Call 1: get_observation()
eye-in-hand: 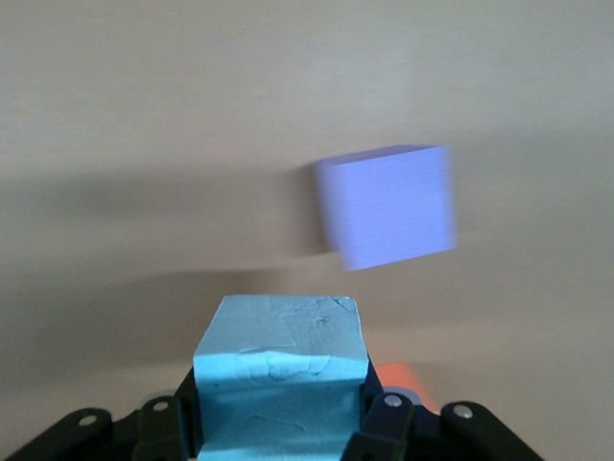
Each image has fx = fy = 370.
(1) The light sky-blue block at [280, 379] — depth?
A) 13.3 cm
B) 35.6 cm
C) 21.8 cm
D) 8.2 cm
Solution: A
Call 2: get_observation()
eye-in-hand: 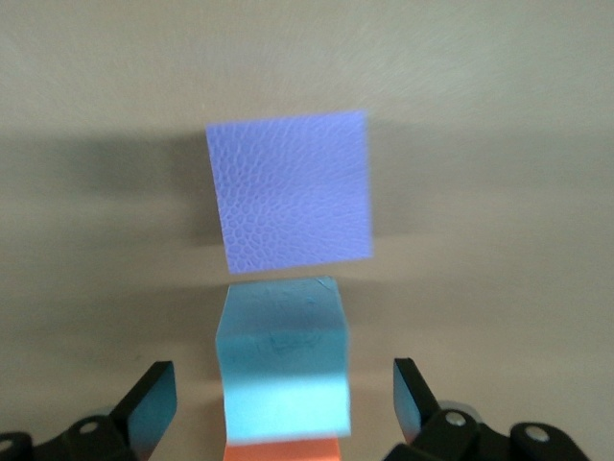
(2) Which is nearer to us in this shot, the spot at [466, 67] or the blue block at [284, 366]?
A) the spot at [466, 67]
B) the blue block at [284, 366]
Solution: B
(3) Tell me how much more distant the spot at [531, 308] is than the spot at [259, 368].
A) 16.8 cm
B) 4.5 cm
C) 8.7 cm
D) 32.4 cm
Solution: C
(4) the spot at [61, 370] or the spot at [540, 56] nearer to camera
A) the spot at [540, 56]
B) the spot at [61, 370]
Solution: A
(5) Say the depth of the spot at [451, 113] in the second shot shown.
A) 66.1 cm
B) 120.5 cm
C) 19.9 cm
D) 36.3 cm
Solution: C
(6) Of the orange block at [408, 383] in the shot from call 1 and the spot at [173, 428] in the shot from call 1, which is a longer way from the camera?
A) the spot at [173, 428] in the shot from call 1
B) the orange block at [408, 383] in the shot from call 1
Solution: B
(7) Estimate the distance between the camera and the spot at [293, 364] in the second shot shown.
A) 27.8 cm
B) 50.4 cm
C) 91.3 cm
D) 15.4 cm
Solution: D
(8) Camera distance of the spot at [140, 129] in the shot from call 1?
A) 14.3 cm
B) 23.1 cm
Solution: B
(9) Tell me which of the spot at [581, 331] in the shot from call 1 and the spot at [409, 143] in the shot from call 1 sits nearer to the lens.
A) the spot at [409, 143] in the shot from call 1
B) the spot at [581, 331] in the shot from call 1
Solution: A
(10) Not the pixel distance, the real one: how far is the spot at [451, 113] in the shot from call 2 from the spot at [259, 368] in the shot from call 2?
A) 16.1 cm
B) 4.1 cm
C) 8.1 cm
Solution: A
